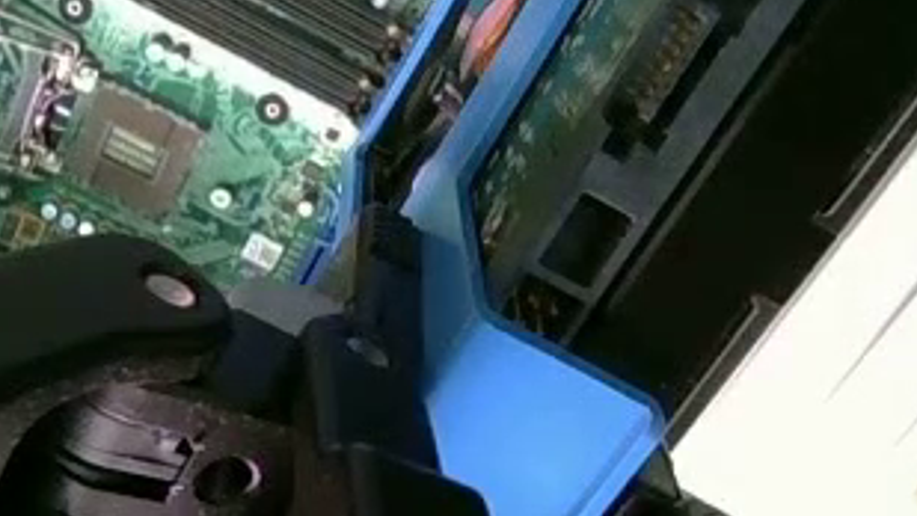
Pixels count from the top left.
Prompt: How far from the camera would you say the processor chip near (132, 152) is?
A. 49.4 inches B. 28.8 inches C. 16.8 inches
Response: C. 16.8 inches

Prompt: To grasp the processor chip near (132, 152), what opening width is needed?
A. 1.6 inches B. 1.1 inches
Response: A. 1.6 inches

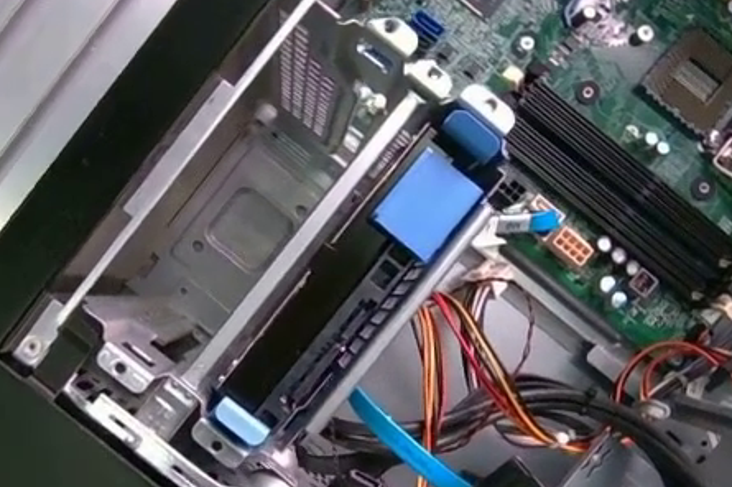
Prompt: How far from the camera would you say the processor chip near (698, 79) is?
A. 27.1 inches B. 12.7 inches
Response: B. 12.7 inches

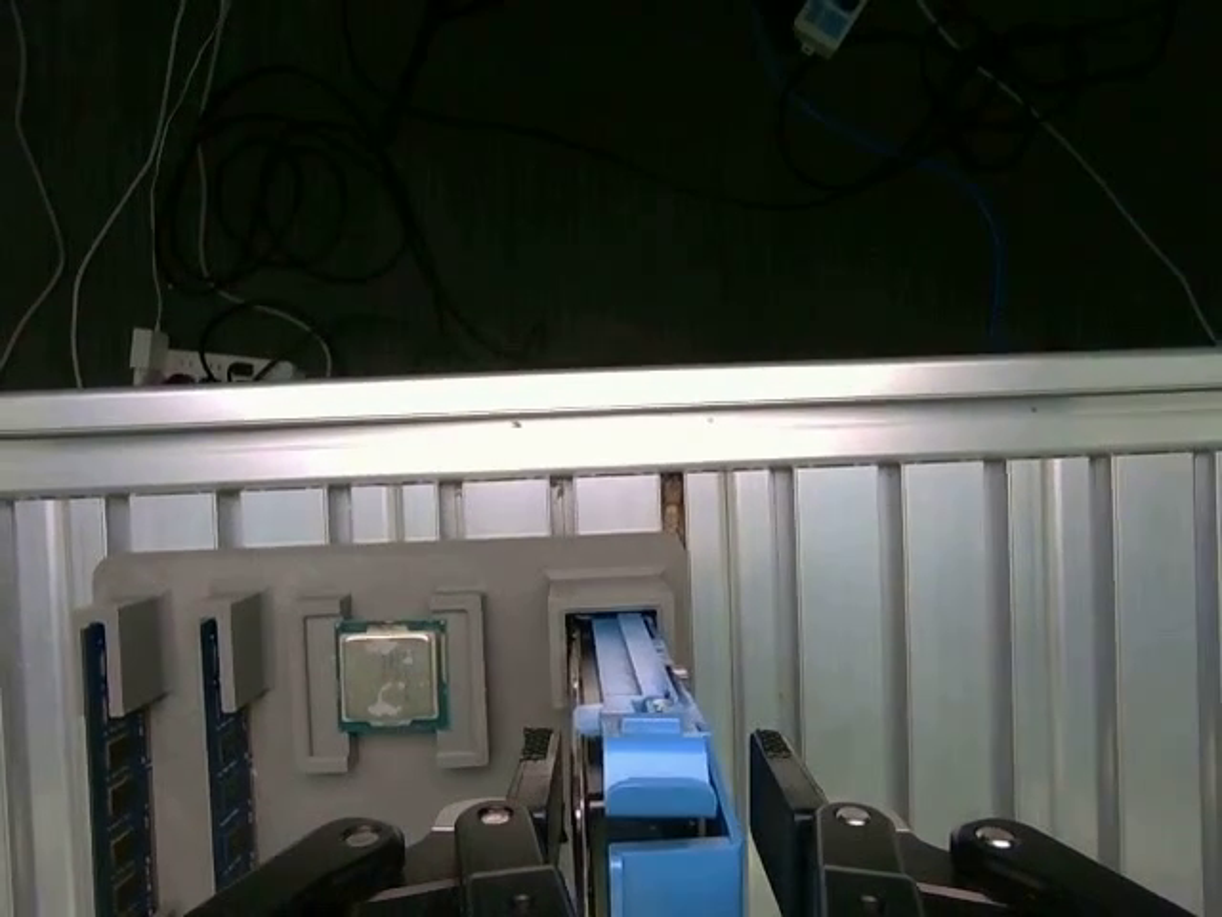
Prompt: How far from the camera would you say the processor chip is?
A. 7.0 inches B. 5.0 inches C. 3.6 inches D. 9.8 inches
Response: D. 9.8 inches

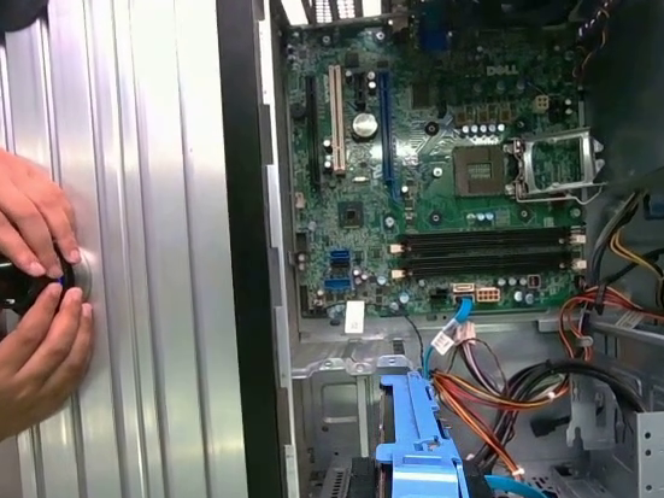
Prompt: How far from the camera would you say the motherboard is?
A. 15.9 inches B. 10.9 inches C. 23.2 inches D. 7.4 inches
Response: A. 15.9 inches

